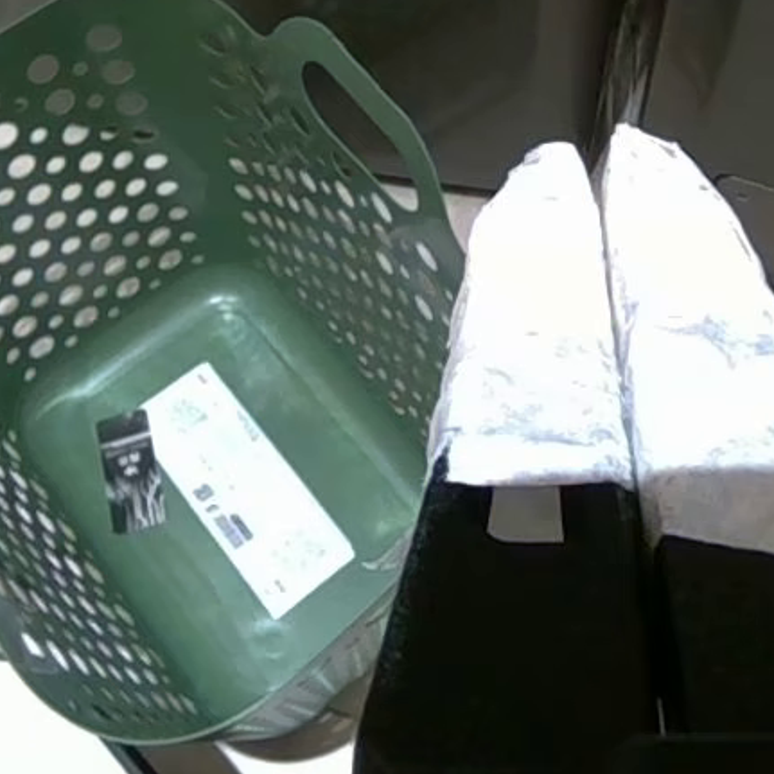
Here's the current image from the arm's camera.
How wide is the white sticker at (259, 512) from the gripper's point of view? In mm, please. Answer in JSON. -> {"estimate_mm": 73}
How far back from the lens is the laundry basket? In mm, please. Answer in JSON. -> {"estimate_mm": 822}
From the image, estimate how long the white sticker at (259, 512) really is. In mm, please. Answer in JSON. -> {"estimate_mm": 193}
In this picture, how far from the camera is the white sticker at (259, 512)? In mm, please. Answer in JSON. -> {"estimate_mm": 841}
